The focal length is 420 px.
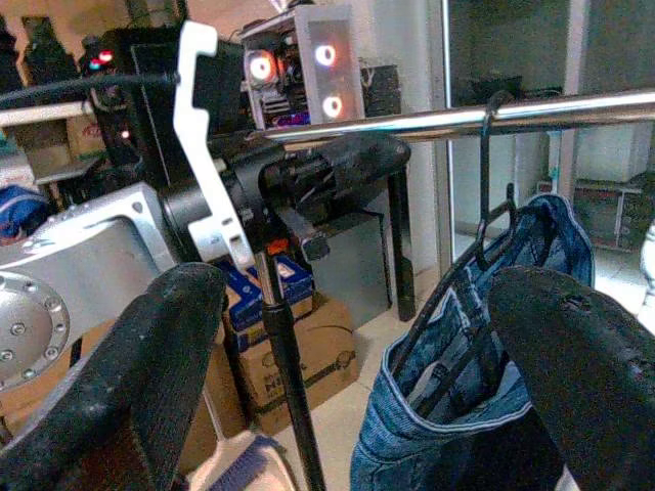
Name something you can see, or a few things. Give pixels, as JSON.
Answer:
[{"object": "black wire hanger", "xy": [485, 184]}]

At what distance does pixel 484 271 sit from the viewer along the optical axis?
1.085 ft

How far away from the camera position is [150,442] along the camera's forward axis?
6.3cm

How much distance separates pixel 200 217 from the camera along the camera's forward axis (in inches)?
8.11

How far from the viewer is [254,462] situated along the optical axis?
0.990 m

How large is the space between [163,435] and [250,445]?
103.7cm

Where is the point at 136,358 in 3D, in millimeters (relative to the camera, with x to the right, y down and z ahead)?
(-30, 18, 63)

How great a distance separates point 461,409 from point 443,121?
0.214 metres

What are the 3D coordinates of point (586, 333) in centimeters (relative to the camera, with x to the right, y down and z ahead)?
(4.5, 1.6, 7.1)

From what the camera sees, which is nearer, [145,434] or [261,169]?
[145,434]

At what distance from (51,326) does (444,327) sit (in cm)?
25.6

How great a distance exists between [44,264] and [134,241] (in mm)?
39

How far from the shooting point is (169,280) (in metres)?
0.084

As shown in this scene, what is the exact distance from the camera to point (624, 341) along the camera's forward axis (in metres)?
0.066

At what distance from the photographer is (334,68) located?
42.26 inches

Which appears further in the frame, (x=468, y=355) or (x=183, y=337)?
(x=468, y=355)

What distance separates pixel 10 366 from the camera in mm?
188

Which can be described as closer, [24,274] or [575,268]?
[24,274]
